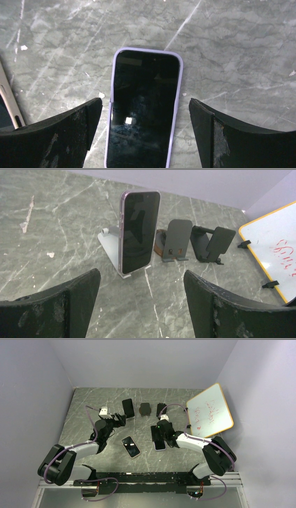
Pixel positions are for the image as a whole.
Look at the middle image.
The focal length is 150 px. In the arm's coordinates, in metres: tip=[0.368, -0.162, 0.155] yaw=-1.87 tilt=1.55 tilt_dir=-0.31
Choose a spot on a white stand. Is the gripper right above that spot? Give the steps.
White stand: at (110, 248)
Where the gripper would land: (112, 313)
Error right in the picture ≈ -0.027 m
Error up in the picture ≈ 0.129 m
Picture right, in the arm's axes = (cos(yaw), sin(yaw)) = (cos(-1.87), sin(-1.87)) = (-0.295, -0.956)
Picture up, in the arm's axes = (-sin(yaw), cos(yaw)) = (0.956, -0.295)
Move = error right × picture right + error up × picture up = -0.027 × (-0.295, -0.956) + 0.129 × (0.956, -0.295) = (0.131, -0.012) m
Target = tip + move = (0.368, -0.162) + (0.131, -0.012) = (0.499, -0.174) m
Length of the move = √(0.131² + (-0.012)²) = 0.132 m
Lined up (within 0.02 m)? 0.132 ≥ 0.02, so no
